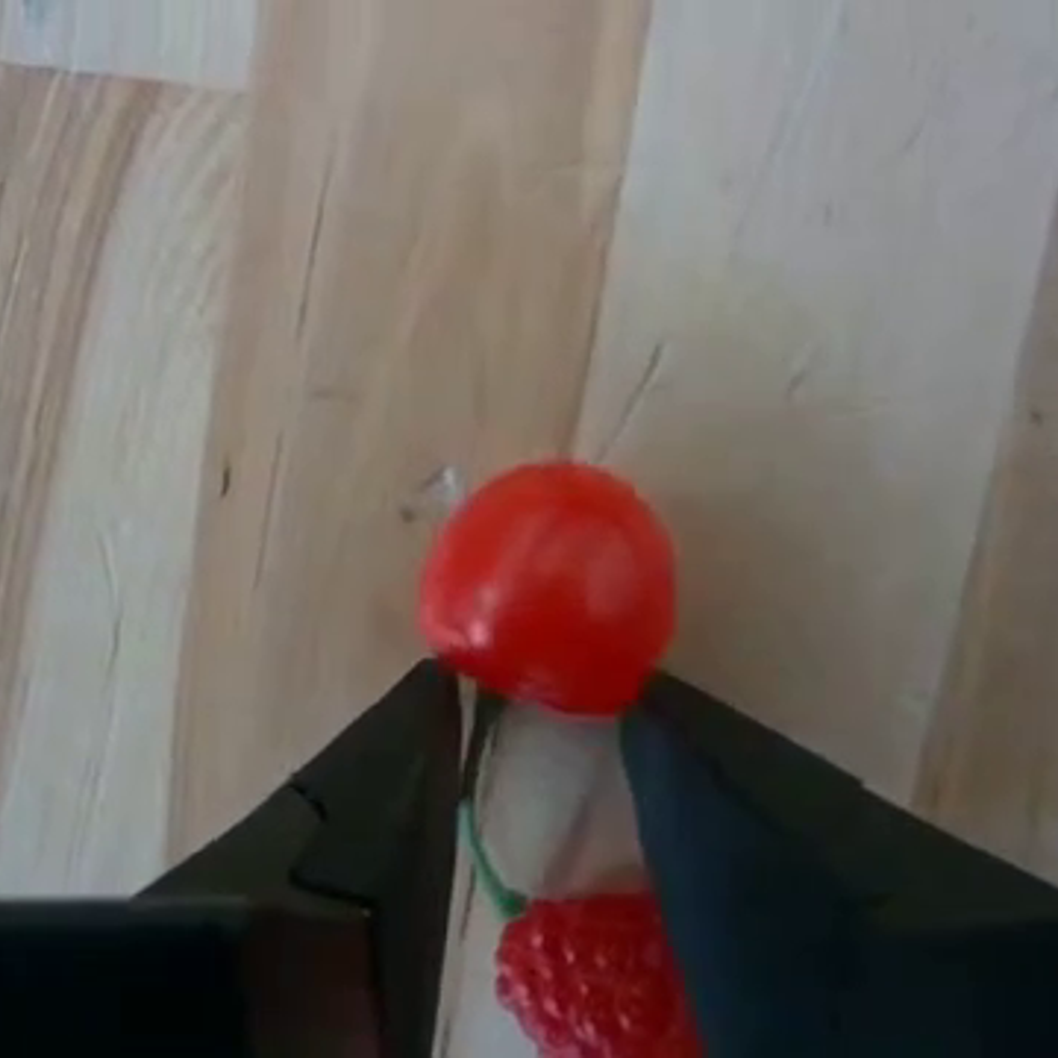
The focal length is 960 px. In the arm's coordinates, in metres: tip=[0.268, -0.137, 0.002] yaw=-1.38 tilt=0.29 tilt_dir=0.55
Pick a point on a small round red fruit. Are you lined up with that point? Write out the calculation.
Small round red fruit: pixel (548, 586)
Where the gripper would land: (546, 704)
Gap right in the picture ~ 0.001 m
Gap up in the picture ~ 0.015 m
Picture right, in the arm's axes = (cos(yaw), sin(yaw)) = (cos(-1.38), sin(-1.38)) = (0.190, -0.982)
Picture up, in the arm's axes = (-sin(yaw), cos(yaw)) = (0.982, 0.190)
Move = gap right * picture right + gap up * picture up = 0.001 * (0.190, -0.982) + 0.015 * (0.982, 0.190) = (0.015, 0.002) m
Target = tip + move = (0.268, -0.137) + (0.015, 0.002) = (0.283, -0.135) m
Distance to move = sqrt(0.015**2 + 0.002**2) = 0.015 m
Lined up (within 0.02 m)? 0.015 < 0.02, so yes
